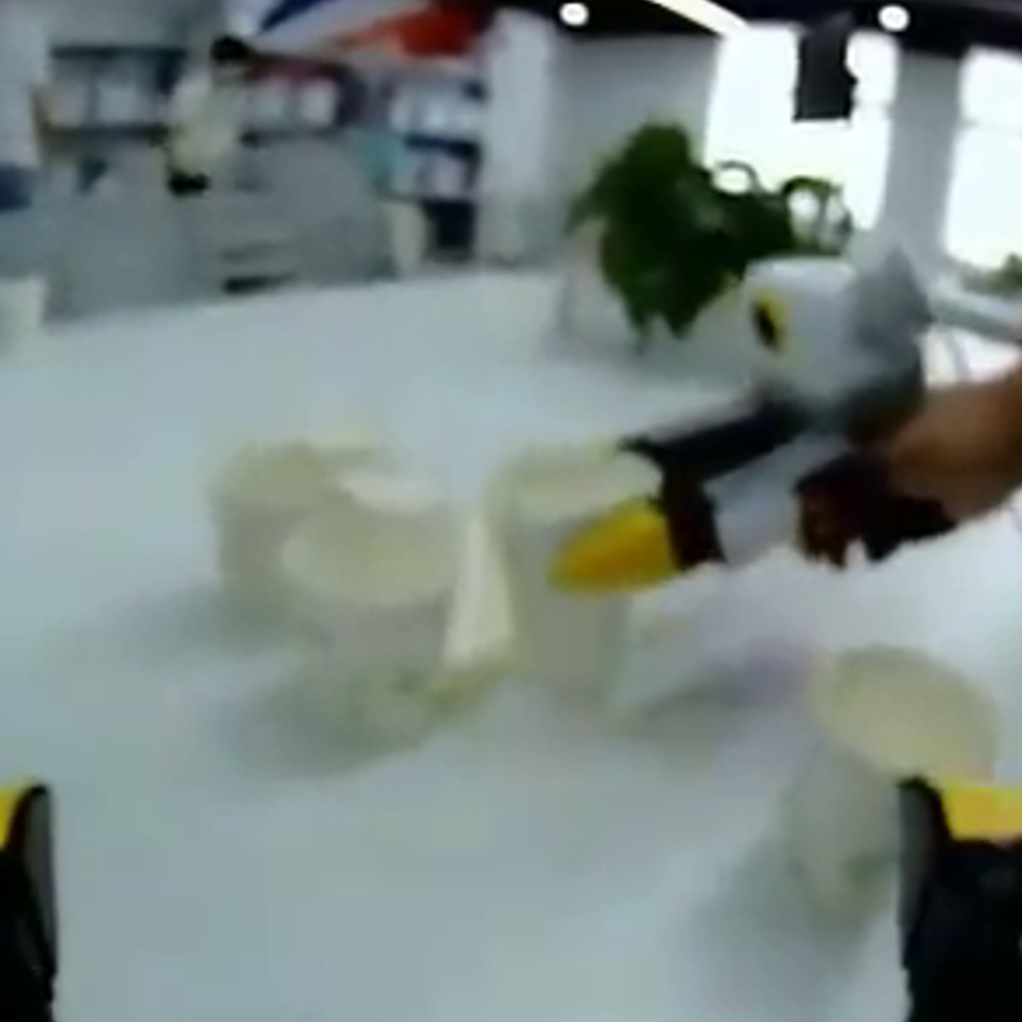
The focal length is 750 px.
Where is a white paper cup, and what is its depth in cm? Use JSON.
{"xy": [267, 484], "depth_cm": 35.7}
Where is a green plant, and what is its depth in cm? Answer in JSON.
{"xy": [687, 225], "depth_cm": 77.4}
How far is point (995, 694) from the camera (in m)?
0.337
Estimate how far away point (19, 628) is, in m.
0.349
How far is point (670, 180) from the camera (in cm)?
78.0
